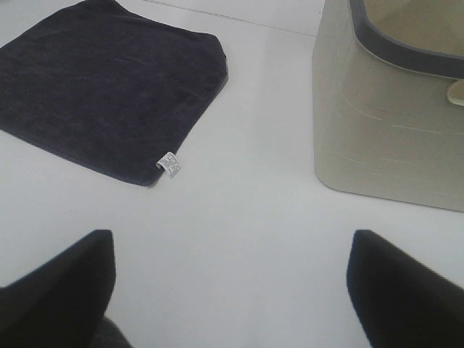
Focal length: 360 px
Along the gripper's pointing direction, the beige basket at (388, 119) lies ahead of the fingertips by 9.2 in.
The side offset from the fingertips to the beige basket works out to 6.0 in to the right.
